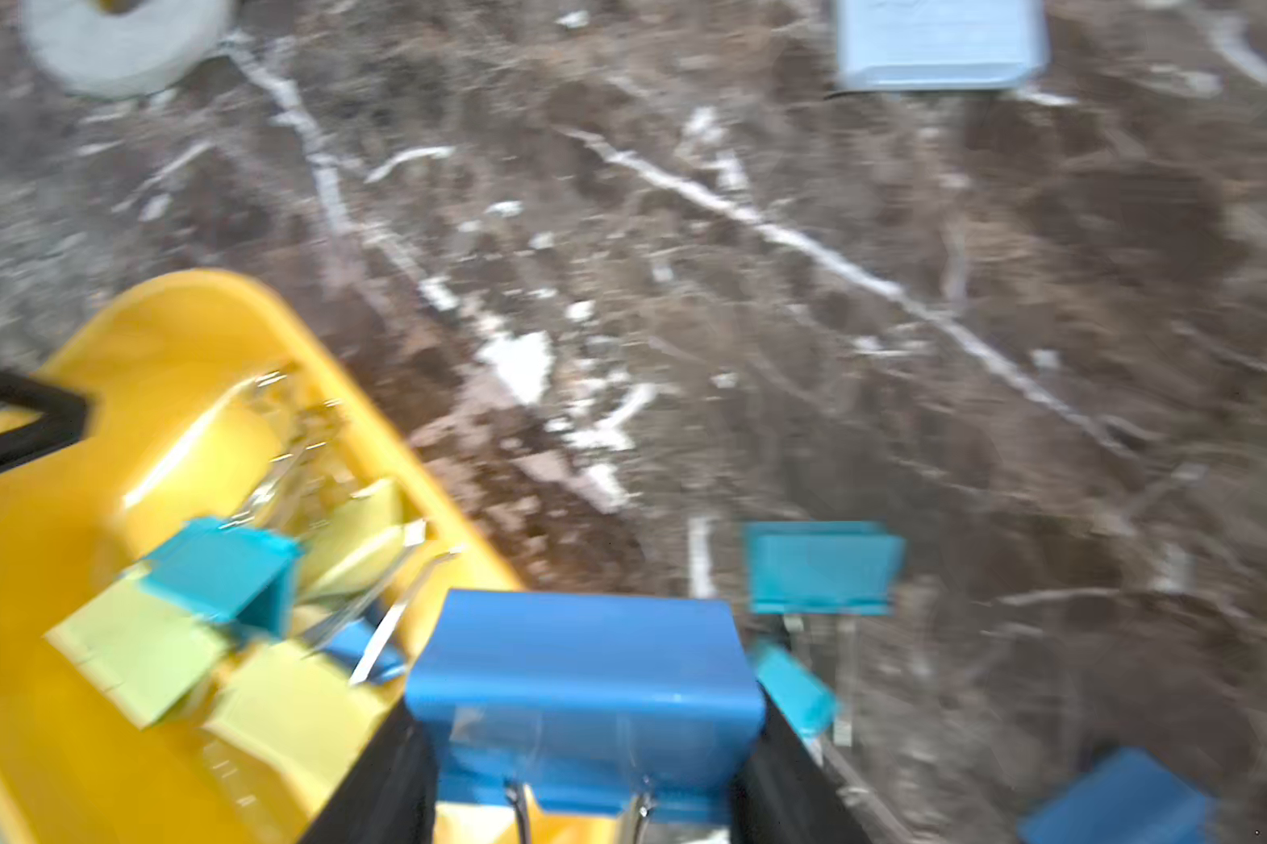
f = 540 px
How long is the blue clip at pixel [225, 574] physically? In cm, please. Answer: I'd say 5.4cm.
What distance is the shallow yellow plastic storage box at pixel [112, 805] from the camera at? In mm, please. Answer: That's 188mm.
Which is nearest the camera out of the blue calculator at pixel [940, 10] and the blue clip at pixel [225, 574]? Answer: The blue clip is in front.
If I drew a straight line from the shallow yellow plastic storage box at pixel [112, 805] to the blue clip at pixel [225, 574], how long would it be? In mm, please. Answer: Somewhere around 82mm.
